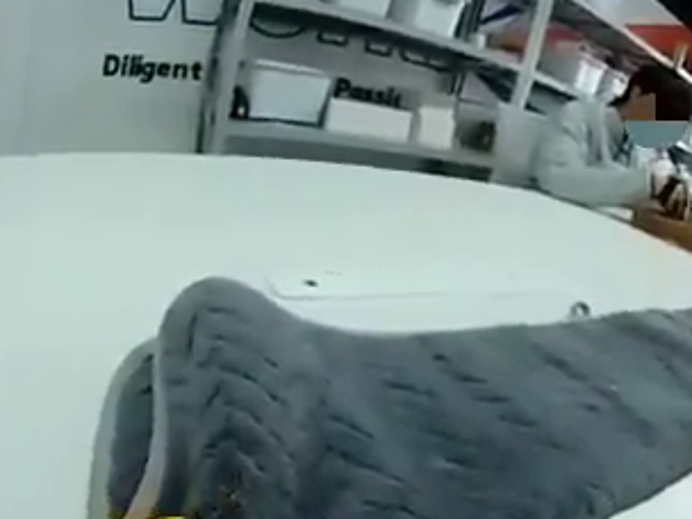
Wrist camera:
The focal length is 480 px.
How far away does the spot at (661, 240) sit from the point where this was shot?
Roughly 1.00 meters.
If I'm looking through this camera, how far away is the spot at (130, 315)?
Roughly 0.29 meters.
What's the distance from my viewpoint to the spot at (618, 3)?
Roughly 2.55 meters.
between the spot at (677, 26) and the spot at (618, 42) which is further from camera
The spot at (677, 26).
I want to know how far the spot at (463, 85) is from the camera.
Roughly 2.91 meters.
